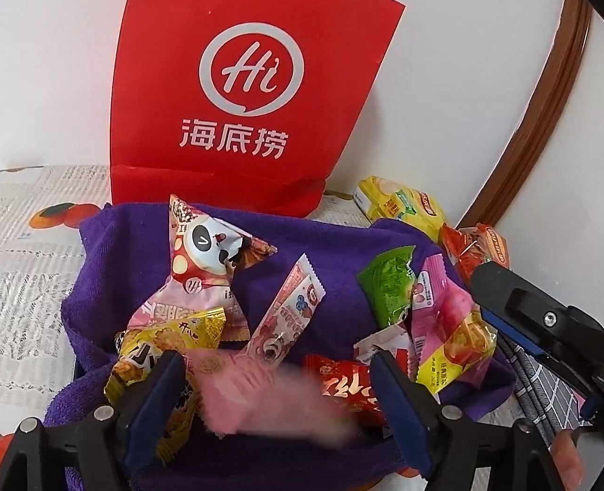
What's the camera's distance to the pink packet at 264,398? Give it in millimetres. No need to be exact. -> 120mm.
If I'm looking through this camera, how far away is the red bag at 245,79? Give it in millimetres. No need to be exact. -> 203mm.
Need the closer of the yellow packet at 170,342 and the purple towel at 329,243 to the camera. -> The yellow packet.
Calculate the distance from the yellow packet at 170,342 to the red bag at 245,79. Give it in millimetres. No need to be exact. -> 200mm.
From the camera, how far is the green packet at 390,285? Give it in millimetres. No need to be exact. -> 234mm.
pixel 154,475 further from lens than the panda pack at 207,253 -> No.
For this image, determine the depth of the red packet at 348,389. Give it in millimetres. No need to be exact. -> 152mm.
